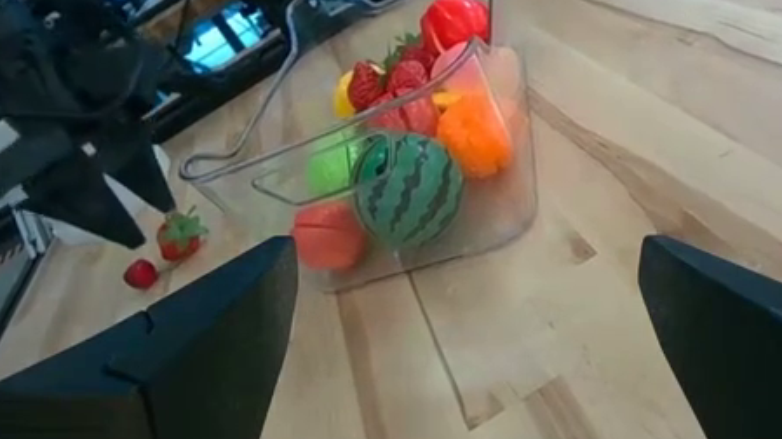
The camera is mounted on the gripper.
To be in line with the striped green ball at pixel (408, 180), the fingertips should slide 2.3 cm to the left.
The along-axis distance from the fingertips to the striped green ball at pixel (408, 180) works out to 17.1 cm.
